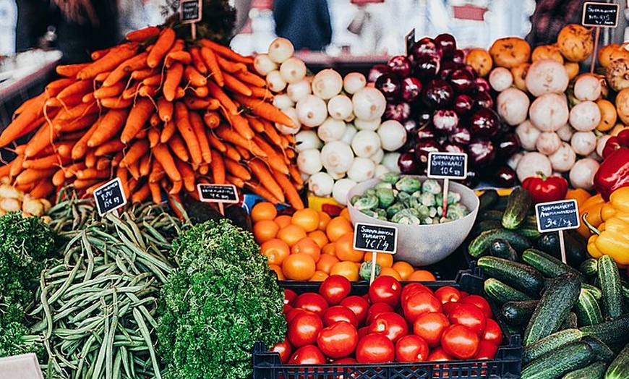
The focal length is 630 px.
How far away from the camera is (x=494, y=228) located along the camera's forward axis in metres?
2.88

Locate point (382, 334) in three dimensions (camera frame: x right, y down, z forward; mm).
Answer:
(224, 475, 2076)

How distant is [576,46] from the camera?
358cm

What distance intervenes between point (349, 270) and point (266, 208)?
25.9 inches

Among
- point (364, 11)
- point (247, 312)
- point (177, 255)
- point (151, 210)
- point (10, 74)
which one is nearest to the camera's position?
point (247, 312)

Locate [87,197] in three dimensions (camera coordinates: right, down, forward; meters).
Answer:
(-1.10, 0.04, 3.07)

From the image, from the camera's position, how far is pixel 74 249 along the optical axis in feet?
8.07

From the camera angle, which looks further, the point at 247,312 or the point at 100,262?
the point at 100,262

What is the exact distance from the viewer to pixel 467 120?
338cm

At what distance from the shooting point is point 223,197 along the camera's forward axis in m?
2.94

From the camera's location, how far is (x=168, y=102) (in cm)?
322

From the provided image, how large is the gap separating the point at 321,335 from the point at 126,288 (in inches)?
27.5

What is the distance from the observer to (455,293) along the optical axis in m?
2.36

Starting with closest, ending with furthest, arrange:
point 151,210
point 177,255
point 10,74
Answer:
1. point 177,255
2. point 151,210
3. point 10,74

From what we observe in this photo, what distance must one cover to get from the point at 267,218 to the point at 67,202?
37.1 inches

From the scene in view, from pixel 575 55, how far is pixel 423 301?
2135 millimetres

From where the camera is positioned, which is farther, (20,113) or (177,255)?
(20,113)

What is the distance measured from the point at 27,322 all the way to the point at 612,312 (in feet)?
6.82

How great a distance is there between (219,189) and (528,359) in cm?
154

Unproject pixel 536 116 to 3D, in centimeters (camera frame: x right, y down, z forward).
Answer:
(119, -39, 339)

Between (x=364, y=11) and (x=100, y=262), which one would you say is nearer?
(x=100, y=262)

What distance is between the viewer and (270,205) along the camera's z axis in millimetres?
3230

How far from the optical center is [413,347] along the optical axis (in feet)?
6.59
